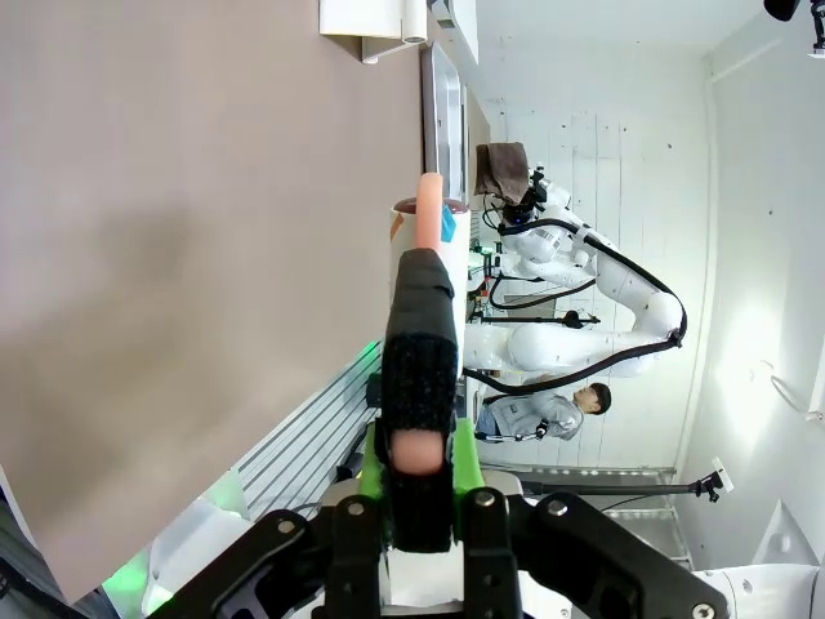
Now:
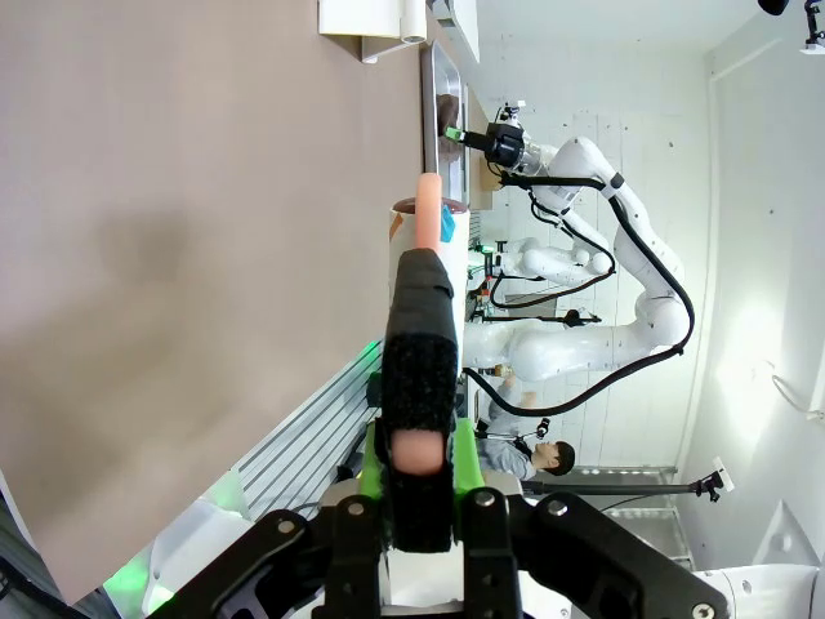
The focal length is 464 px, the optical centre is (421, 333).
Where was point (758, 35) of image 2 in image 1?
[757, 36]
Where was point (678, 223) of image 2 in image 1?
[677, 224]
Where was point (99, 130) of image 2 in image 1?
[101, 129]
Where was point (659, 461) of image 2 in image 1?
[658, 461]
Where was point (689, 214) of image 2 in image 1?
[687, 215]
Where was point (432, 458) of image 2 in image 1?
moved
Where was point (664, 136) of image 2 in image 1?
[662, 137]
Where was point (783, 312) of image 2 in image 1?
[781, 313]
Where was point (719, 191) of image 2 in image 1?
[718, 192]
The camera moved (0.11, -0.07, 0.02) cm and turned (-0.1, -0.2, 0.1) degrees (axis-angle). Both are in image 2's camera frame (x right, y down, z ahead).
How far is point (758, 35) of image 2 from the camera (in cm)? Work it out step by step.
Match in image 1: (757, 36)
Lens distortion: too large to triangulate
Depth ≈ 230.0 cm
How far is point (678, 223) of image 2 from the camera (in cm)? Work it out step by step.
Match in image 1: (677, 224)
Lens distortion: too large to triangulate
Depth ≈ 383.5 cm
